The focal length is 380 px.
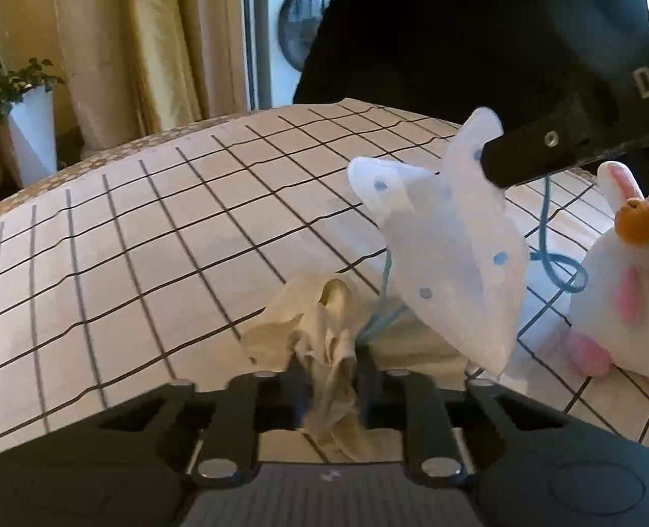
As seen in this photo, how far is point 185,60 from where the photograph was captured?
1.170m

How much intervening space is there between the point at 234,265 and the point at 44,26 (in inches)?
62.08

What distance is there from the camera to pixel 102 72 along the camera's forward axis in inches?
43.36

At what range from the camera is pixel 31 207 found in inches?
10.84

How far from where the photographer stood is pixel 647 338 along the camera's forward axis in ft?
0.408

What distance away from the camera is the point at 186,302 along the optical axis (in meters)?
0.200

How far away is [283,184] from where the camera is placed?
0.286 m

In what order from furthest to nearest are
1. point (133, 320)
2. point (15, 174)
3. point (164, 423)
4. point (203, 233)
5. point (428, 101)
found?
point (15, 174), point (428, 101), point (203, 233), point (133, 320), point (164, 423)

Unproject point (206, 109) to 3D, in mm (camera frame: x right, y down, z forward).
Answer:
(-456, -592, 1333)

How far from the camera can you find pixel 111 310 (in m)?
0.194

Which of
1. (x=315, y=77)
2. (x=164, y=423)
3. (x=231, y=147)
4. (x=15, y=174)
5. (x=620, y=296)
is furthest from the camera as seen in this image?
(x=15, y=174)

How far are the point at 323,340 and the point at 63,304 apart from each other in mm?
173

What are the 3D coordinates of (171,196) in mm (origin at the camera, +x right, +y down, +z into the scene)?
(-118, -52, 277)

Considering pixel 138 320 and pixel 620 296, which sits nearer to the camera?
pixel 620 296

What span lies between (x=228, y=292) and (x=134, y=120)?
142.1 centimetres

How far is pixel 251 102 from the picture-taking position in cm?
136.6

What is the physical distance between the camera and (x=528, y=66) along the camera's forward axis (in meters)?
0.352

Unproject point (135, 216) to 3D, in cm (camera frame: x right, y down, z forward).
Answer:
(-14.0, -3.5, 25.8)

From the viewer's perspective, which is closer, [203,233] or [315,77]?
[203,233]

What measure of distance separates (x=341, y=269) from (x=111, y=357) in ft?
0.449

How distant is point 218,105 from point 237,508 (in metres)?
1.491

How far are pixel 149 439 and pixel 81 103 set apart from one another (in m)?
1.568

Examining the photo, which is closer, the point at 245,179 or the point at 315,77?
the point at 245,179
